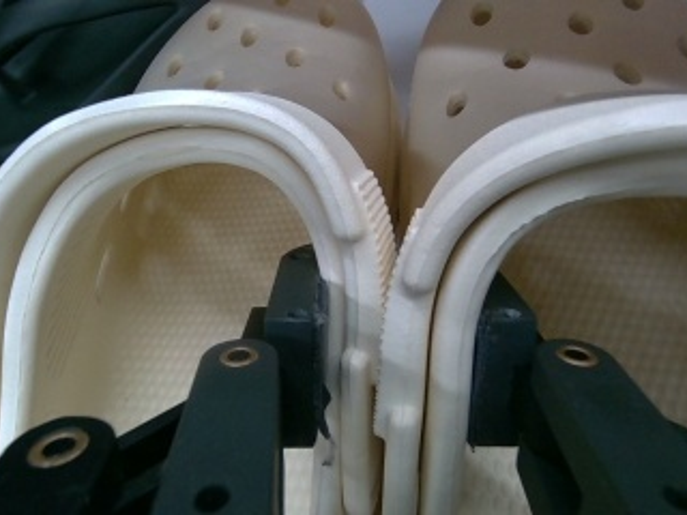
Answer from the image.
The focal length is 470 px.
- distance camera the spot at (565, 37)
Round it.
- Maybe 12 centimeters.
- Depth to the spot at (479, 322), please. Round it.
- 8 centimeters, roughly.
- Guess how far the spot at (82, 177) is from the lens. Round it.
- Somewhere near 10 centimeters.
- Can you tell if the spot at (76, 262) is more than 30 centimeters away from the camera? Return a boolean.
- False
